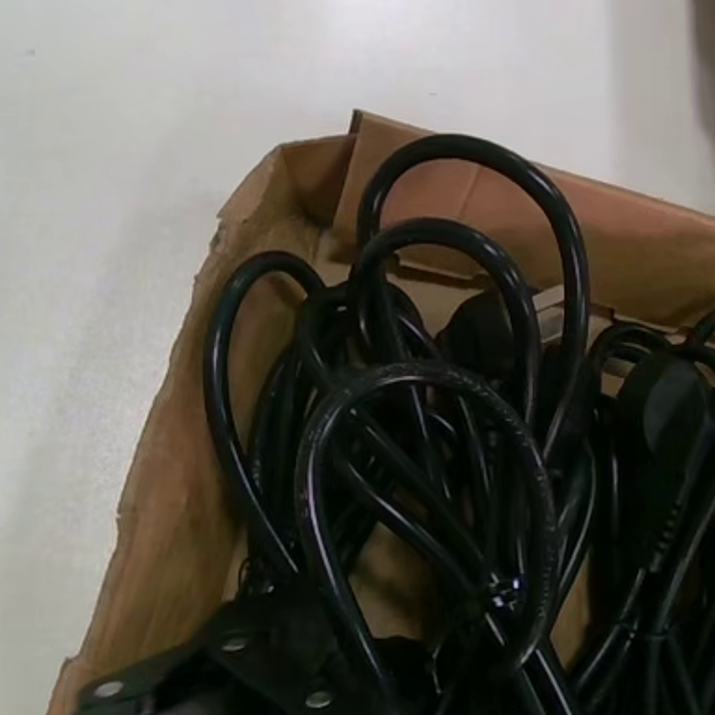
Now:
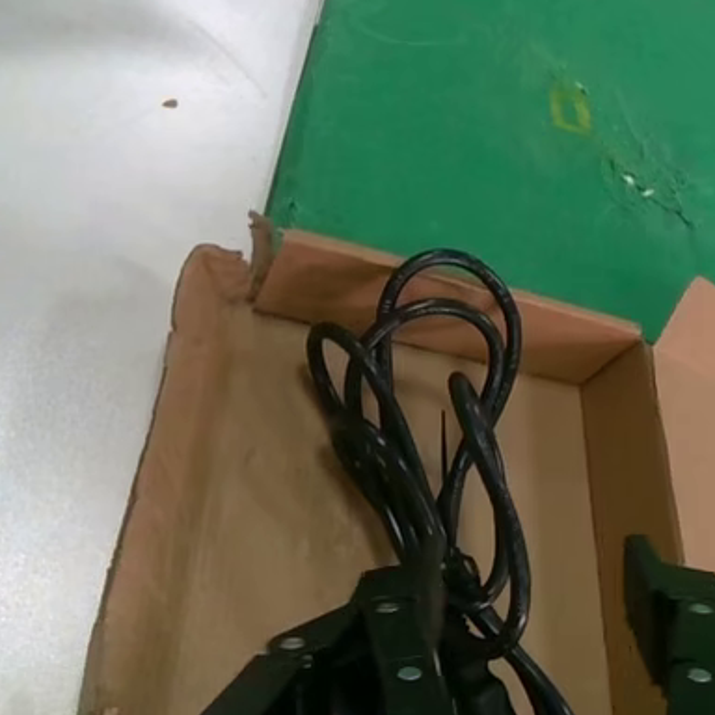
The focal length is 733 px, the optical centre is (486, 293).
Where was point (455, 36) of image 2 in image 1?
out of view
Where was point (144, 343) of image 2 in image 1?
out of view
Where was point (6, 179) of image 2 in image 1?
out of view
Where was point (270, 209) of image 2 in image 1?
out of view
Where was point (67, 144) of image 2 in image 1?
out of view
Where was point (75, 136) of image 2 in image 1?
out of view
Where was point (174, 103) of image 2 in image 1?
out of view
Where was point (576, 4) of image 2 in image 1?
out of view
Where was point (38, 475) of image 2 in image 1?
out of view
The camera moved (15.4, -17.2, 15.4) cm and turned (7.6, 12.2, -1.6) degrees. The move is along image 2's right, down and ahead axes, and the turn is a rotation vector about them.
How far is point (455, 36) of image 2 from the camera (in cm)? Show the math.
Same point in image 1: out of view, so can't triangulate
Depth ≈ 48.3 cm
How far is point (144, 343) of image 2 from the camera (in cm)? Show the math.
Same point in image 1: out of view, so can't triangulate
Depth ≈ 29.5 cm
